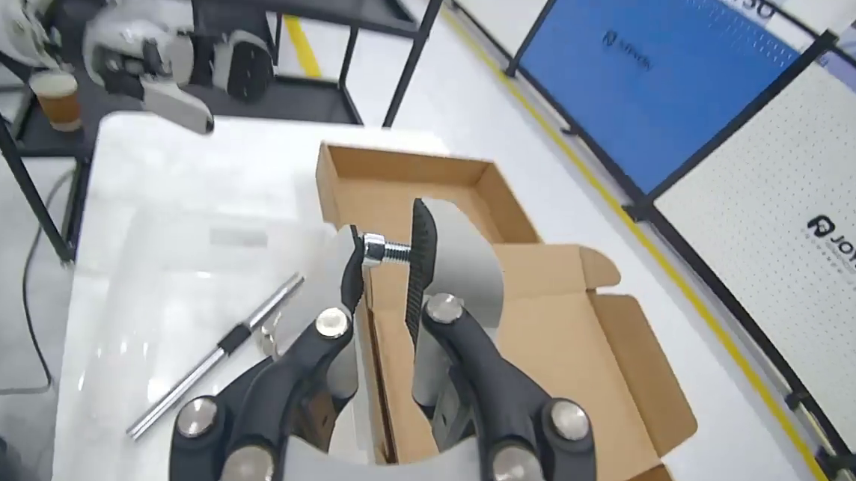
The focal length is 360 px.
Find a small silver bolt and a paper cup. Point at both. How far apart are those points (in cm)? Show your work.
Small silver bolt: pixel (379, 248), depth: about 11.9 cm
Paper cup: pixel (58, 102), depth: about 61.1 cm
Gap across the image: about 64.6 cm
Depth gap = 61.1 - 11.9 = 49.2 cm
Distance = sqrt(gap across the image^2 + depth gap^2) = sqrt(64.6^2 + 49.2^2) = 81.2 cm
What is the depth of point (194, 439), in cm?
6.3
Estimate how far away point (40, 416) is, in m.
0.730
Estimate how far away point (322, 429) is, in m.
0.080
